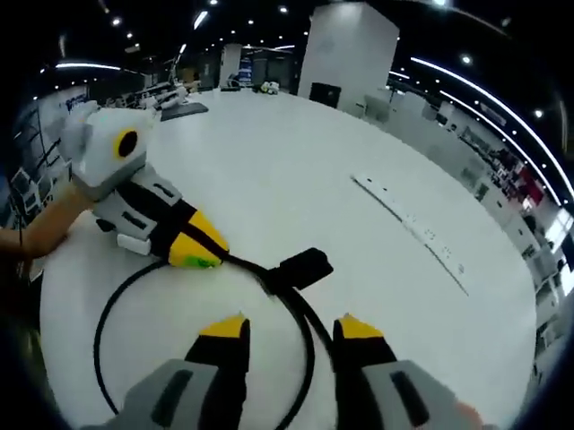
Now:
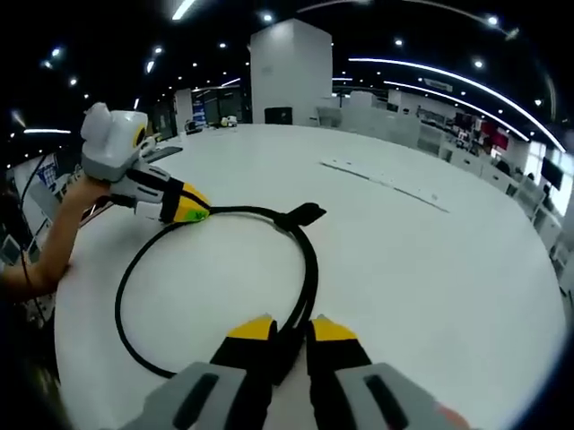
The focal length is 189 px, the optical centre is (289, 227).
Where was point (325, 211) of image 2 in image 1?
[332, 269]
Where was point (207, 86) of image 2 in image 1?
[260, 46]
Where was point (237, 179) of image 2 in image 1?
[247, 178]
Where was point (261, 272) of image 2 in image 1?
hidden
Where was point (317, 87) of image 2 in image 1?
[372, 77]
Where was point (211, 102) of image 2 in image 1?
[260, 62]
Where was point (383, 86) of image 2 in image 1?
[438, 95]
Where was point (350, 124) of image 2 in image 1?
[396, 127]
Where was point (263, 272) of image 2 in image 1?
hidden
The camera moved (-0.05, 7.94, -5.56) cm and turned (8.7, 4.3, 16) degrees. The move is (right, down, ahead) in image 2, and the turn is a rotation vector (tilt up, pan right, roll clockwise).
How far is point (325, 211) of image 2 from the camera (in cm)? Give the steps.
In image 1: (332, 269)
Lens distortion: small
With the camera's turn undone = (332, 269) rotated by (-8.7, -4.3, -16) degrees = (333, 287)
Shift in y = 287 - 211 = 76 px
Pixels from centre = 287 - 227 = 60 px
Depth = (focal length * move down - pixels from centre * move ahead) / shift = (189 * 7.94 - 60 * (-5.56)) / 76 = (1500.66 - (-333.6)) / 76 = 1834.26 / 76 = 24.1 cm
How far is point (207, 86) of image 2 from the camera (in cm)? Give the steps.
In image 1: (260, 46)
Lens distortion: too large to triangulate
Depth: about 414.6 cm
